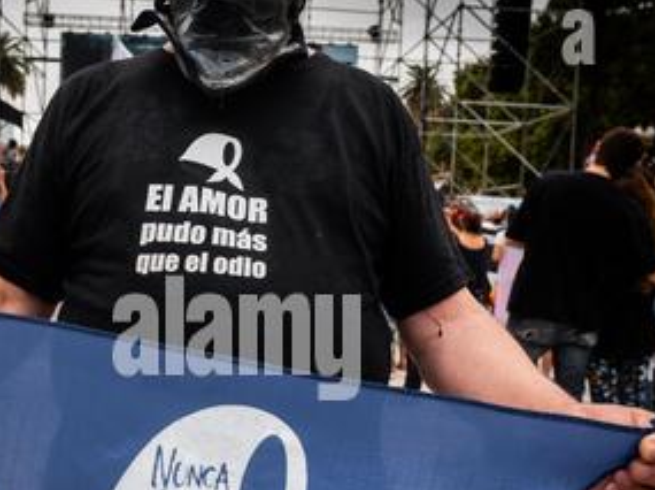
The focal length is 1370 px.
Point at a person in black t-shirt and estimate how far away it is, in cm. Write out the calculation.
Location: (578, 256)
Edges: (557, 380), (614, 129)
Size in pixels = sqrt((614 - 557)^2 + (380 - 129)^2) = 257 px
True size ≈ 83.1 cm
Distance from the camera = focal length * true size / size in pixels = 1370 * 83.1 / 257 = 443.0 cm
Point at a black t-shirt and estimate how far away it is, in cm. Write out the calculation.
Location: (226, 194)
Edges: (14, 185), (437, 208)
Size in pixels = sqrt((437 - 14)^2 + (208 - 185)^2) = 424 px
True size ≈ 60.5 cm
Distance from the camera = focal length * true size / size in pixels = 1370 * 60.5 / 424 = 195.5 cm
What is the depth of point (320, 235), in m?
1.922
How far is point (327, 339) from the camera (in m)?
1.927
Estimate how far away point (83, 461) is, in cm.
184.3
